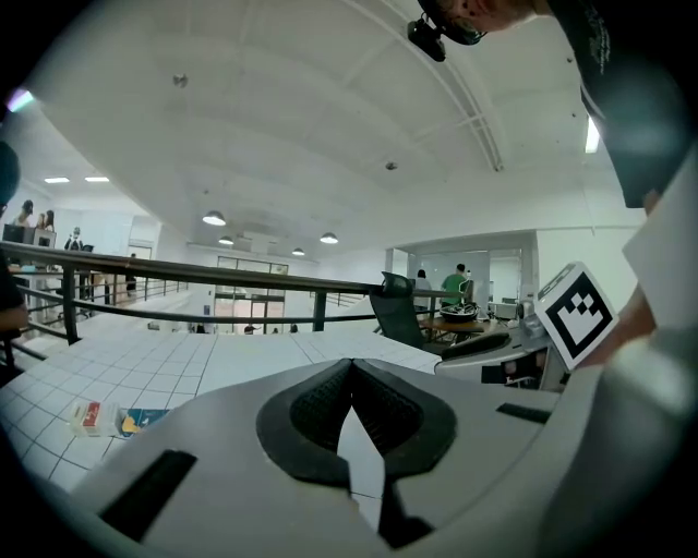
Along the camera's viewing axis, the point at column 412, row 193 is 391 centimetres out.
From the camera's viewpoint, the closer of the point at column 479, row 213 and the point at column 500, row 301 is the point at column 479, row 213.
Along the camera's viewing axis, the point at column 348, row 291 is 103 centimetres out.
